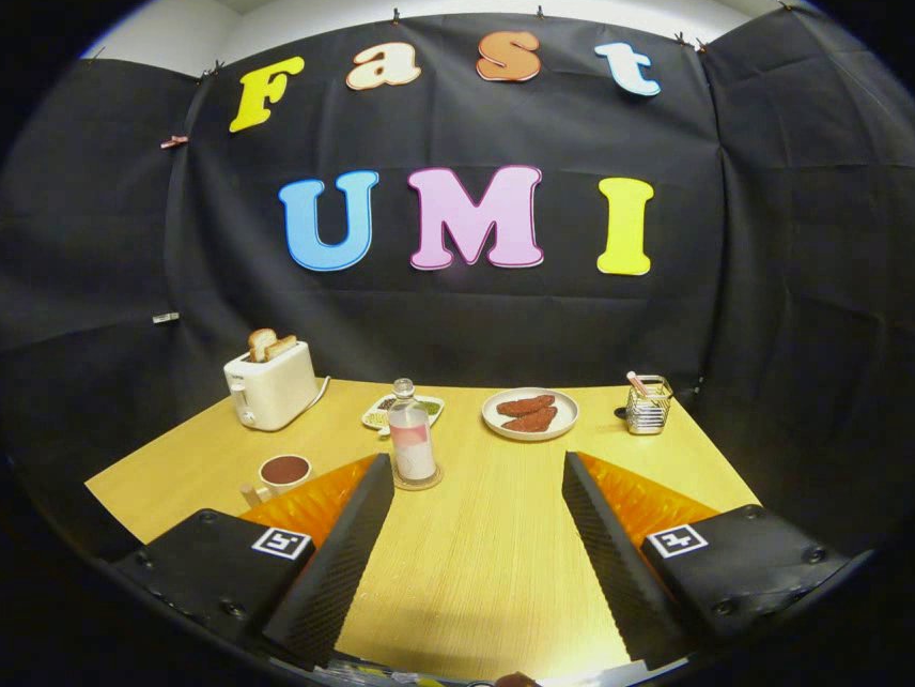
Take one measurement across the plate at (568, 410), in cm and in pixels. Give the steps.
Actual span ≈ 20.1 cm
Opposite edges: (482, 414), (577, 414)
Span in the image = 577 - 482 = 95 px
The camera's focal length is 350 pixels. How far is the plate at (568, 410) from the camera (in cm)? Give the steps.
Distance = focal length · actual span / span in the image = 350 · 20.1 / 95 = 74.1 cm
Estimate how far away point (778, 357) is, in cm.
75.8
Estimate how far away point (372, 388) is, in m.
0.881
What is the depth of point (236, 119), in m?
0.832
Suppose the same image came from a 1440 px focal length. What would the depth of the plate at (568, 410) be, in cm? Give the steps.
Distance = focal length · actual span / span in the image = 1440 · 20.1 / 95 = 304.7 cm
